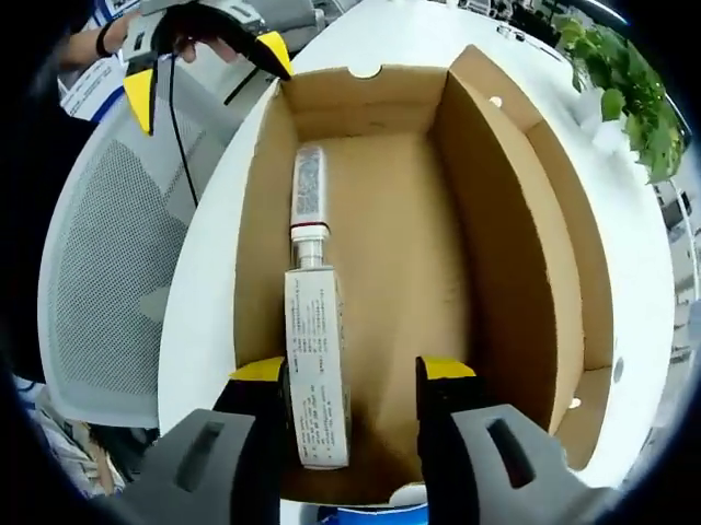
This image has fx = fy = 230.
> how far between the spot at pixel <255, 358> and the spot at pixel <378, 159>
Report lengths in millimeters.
198 mm.
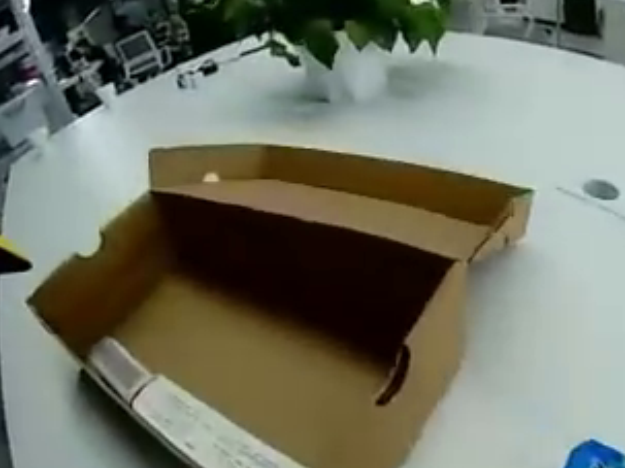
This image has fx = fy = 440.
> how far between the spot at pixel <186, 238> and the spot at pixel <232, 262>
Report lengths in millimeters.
56 mm.
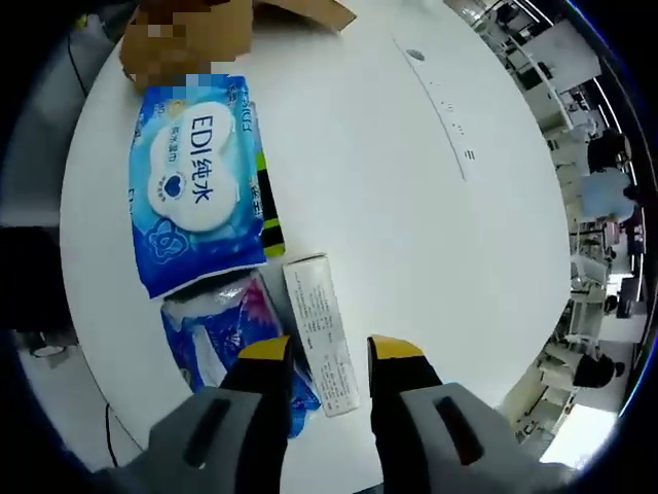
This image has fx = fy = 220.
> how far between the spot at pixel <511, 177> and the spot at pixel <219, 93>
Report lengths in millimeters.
448 mm.
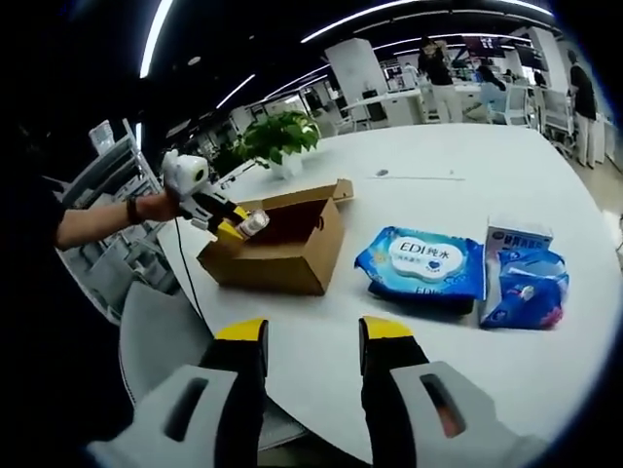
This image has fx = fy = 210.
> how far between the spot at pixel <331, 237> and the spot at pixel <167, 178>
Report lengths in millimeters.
301 mm.
